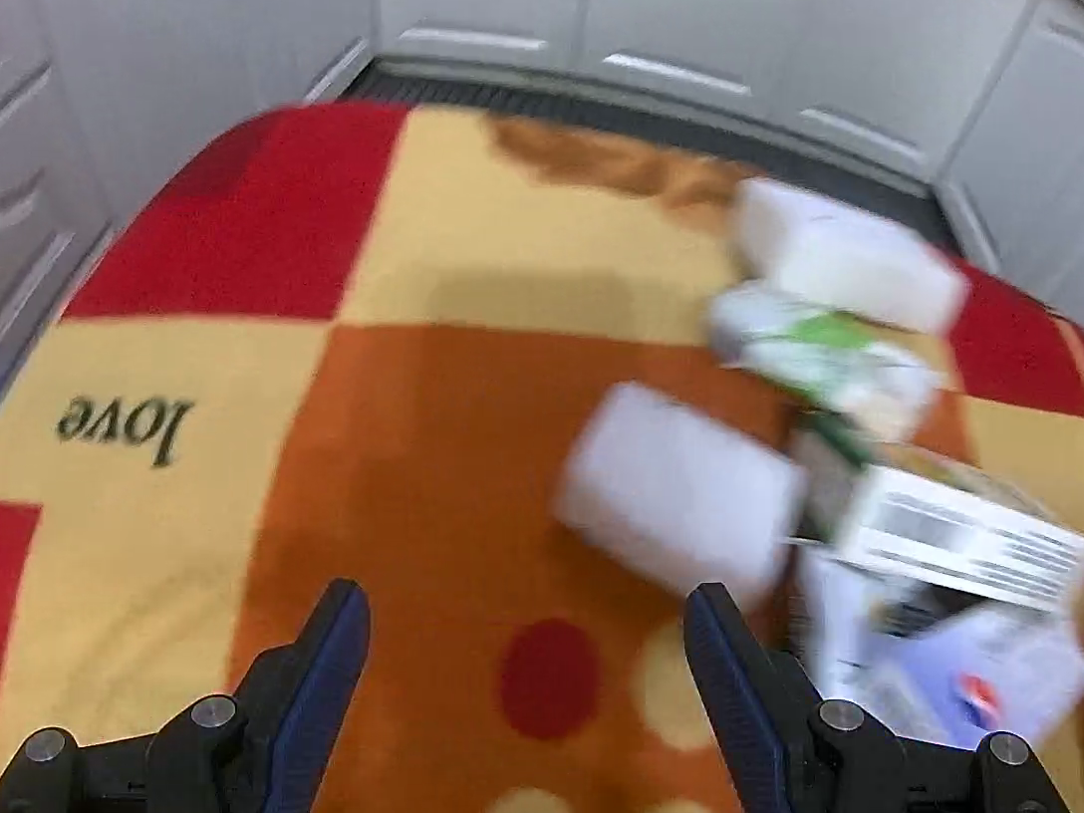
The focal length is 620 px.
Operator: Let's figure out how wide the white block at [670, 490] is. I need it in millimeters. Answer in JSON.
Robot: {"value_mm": 59}
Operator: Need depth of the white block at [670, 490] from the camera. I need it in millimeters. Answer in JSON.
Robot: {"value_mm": 144}
